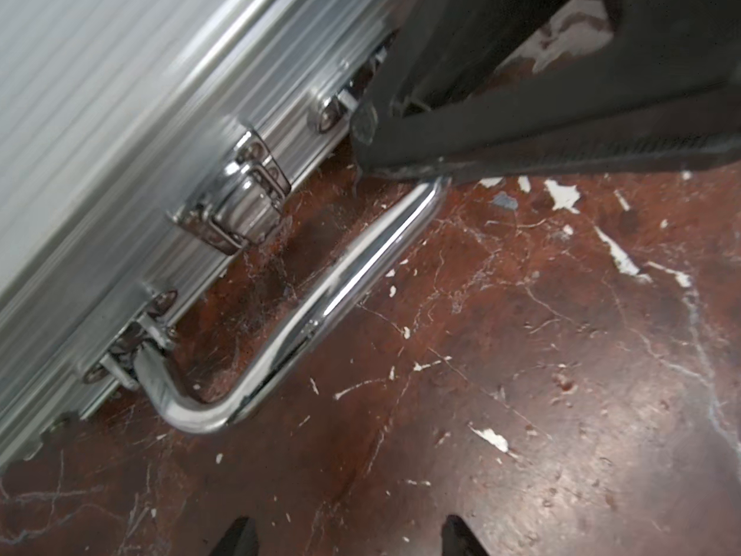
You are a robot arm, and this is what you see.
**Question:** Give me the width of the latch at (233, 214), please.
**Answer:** 0.028 m

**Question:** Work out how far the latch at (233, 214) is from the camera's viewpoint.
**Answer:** 0.107 m

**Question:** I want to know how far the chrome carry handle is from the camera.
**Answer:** 0.103 m

